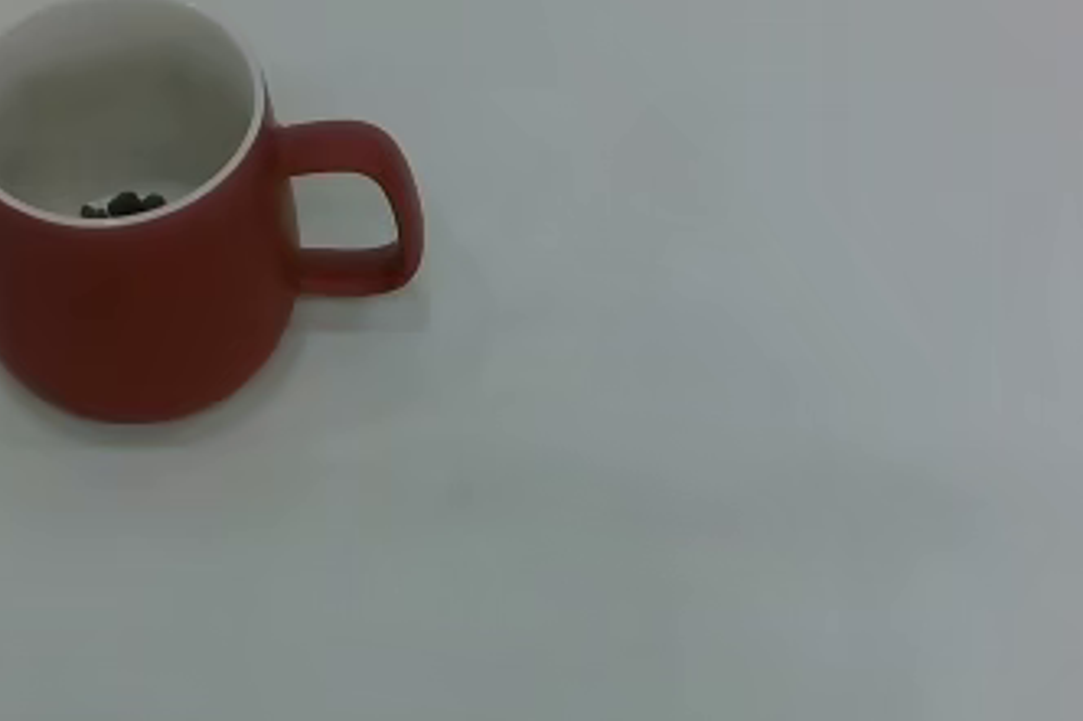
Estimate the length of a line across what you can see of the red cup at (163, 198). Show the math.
Actual span ≈ 11.1 cm
Opposite edges: (45, 11), (264, 359)
Apparent span = √((264 − 45)² + (359 − 11)²) = 411 px
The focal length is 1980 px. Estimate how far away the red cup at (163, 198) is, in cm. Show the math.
Depth = focal length × actual span ÷ apparent span = 1980 × 11.1 ÷ 411 = 53.5 cm
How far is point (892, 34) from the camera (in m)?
0.622
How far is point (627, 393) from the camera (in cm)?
56.1
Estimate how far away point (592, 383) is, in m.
0.563
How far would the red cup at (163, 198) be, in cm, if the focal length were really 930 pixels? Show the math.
Depth = focal length × actual span ÷ apparent span = 930 × 11.1 ÷ 411 = 25.1 cm
